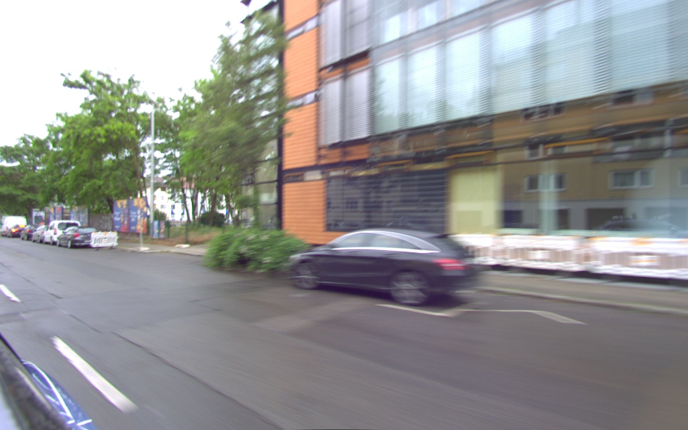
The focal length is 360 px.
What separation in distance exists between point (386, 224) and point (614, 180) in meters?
9.34

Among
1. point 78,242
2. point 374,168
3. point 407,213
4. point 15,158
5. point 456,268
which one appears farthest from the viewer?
point 15,158

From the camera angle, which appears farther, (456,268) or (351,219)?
(351,219)

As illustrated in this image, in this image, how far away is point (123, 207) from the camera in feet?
95.4

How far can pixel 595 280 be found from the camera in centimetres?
876

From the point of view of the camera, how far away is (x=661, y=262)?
7.77 meters

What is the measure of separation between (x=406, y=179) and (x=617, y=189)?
28.6ft

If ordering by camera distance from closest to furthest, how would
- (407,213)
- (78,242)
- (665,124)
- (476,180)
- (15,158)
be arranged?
1. (665,124)
2. (476,180)
3. (407,213)
4. (78,242)
5. (15,158)

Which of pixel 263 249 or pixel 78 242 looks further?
pixel 78 242

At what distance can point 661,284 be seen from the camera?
25.5ft

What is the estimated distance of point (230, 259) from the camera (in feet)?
37.9

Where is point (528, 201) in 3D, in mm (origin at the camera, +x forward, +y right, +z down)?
(9971, 5286, -325)

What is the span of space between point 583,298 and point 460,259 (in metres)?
4.66

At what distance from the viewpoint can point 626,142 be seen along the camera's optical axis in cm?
839

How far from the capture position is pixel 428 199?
38.5ft

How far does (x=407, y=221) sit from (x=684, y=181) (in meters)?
6.89

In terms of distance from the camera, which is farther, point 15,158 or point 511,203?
point 15,158

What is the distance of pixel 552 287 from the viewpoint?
30.0 feet

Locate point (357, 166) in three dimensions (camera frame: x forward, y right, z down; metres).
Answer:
(13.73, 0.71, -1.76)

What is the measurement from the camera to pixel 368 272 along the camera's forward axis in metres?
7.09

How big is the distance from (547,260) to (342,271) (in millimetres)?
5751

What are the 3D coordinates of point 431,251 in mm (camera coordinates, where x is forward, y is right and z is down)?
(6669, 1740, 685)

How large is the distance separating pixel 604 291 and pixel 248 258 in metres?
9.38
